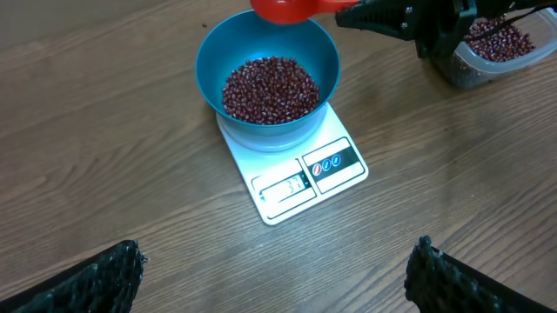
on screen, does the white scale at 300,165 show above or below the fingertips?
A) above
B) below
A
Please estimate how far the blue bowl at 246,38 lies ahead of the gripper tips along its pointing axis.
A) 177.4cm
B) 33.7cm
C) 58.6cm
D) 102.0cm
B
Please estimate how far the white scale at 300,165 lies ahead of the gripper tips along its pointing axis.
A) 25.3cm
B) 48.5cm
A
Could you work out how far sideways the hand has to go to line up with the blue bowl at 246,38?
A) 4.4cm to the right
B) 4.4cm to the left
B
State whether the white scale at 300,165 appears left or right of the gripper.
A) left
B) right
B
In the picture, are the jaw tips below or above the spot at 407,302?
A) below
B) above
B
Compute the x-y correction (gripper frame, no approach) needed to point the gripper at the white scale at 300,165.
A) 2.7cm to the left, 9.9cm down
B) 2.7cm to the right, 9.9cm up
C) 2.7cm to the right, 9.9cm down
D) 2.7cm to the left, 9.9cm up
C
